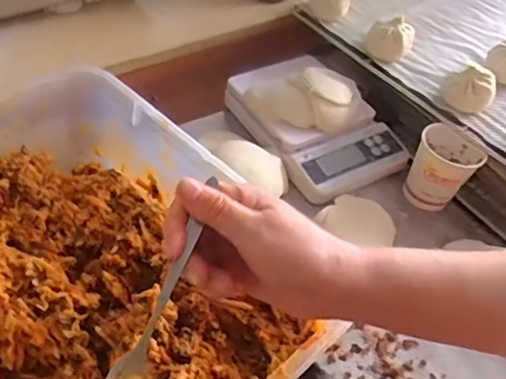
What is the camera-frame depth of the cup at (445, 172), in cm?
65.2
